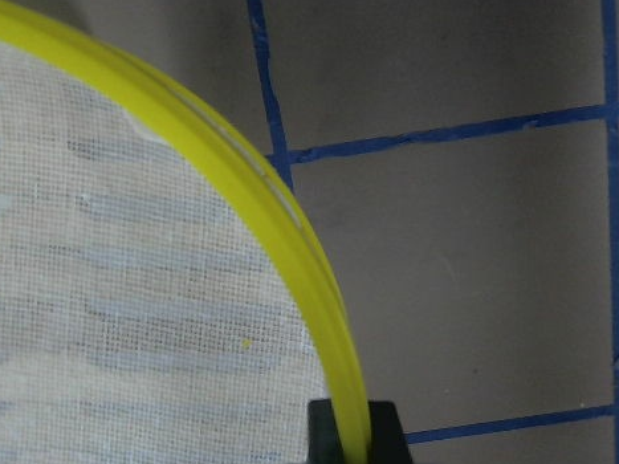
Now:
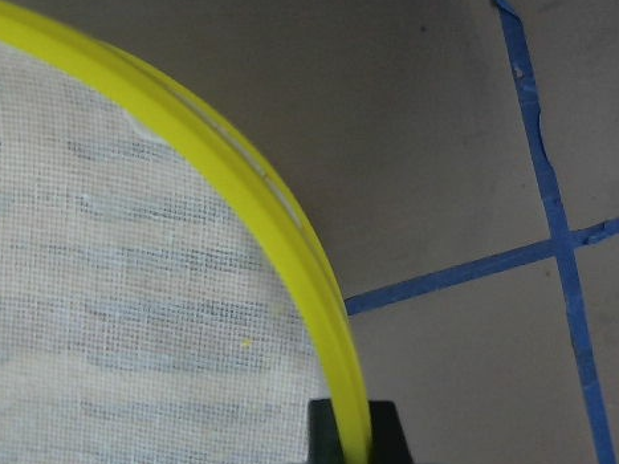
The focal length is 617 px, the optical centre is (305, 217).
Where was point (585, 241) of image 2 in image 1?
[298, 160]
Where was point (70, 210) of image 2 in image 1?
moved
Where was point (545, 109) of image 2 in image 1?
[273, 56]
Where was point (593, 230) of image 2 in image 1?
[304, 152]
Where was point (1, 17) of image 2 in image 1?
moved
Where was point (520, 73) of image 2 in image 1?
[256, 26]
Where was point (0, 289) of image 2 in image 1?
moved
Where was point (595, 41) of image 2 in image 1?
[313, 10]
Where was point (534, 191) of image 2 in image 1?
[263, 116]
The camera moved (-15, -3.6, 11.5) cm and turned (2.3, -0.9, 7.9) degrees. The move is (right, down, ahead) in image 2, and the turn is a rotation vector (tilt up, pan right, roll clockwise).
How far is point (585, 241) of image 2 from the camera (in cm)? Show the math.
In image 1: (298, 160)
Lens distortion: small
Corrected for the turn = (298, 160) rotated by (-2.3, 0.9, -7.9) degrees = (302, 186)
Parallax in x = 302 - 585 = -283 px
Pixels from centre = 302 - 305 = -3 px
Depth = (focal length * move right - pixels from centre * move ahead) / parallax = (617 * (-15) - (-3) * 11.5) / (-283) = (-9255 - (-34.5)) / (-283) = -9220.5 / (-283) = 32.6 cm
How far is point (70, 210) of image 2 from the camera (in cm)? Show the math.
In image 1: it moved, so can't triangulate
Estimated depth: about 16.2 cm
